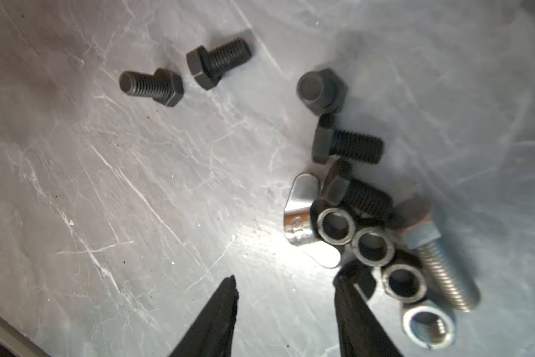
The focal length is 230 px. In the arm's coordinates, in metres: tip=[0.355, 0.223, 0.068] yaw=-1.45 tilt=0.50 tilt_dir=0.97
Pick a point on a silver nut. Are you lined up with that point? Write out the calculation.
Silver nut: at (429, 326)
Where the gripper would land: (310, 243)
Offset right in the image ~ 0.062 m
Offset up in the image ~ -0.032 m
Image right, in the arm's axes = (cos(yaw), sin(yaw)) = (cos(-1.45), sin(-1.45)) = (0.121, -0.993)
Image up, in the arm's axes = (-sin(yaw), cos(yaw)) = (0.993, 0.121)
Move = offset right * image right + offset up * image up = 0.062 * (0.121, -0.993) + (-0.032) * (0.993, 0.121) = (-0.024, -0.065) m
Goal = tip + move = (0.355, 0.223) + (-0.024, -0.065) = (0.331, 0.158) m
Length of the move = sqrt((-0.024)**2 + (-0.065)**2) = 0.069 m
Lined up (within 0.02 m)? 0.069 >= 0.02, so no
